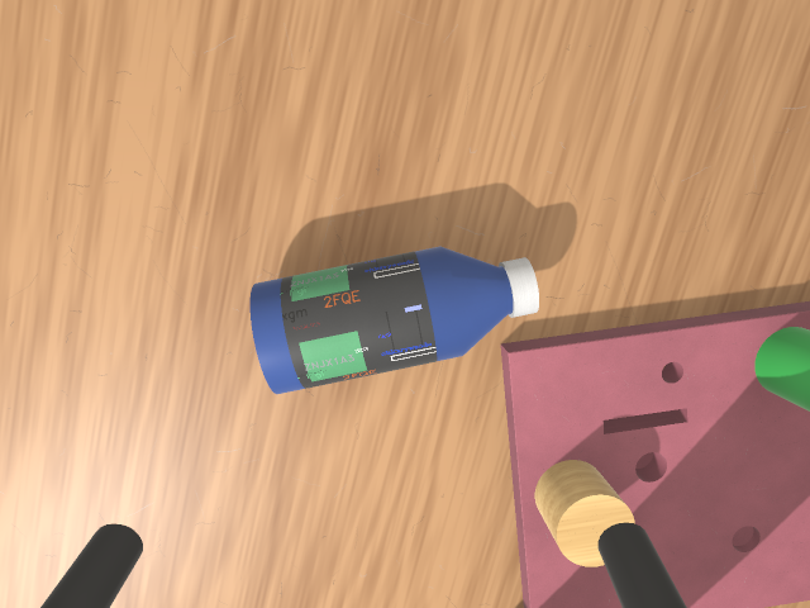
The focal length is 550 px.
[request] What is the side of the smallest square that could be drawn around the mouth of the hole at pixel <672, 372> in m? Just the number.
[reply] 0.013
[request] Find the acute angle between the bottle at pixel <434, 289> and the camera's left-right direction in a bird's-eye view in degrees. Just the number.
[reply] 11
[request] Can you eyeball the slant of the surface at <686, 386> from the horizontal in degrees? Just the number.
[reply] 0
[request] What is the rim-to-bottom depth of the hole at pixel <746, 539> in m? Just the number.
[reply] 0.006
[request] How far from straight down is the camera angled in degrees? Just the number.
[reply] 12
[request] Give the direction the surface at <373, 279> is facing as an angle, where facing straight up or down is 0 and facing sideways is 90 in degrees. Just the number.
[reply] 51
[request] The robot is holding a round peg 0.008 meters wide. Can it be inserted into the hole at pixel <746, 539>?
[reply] yes
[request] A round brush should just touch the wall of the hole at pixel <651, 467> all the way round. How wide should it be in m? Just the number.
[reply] 0.020
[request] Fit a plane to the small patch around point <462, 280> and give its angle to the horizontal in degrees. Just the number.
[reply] 43
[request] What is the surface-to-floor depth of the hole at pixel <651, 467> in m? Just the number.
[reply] 0.016
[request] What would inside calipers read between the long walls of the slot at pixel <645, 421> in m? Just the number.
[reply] 0.009
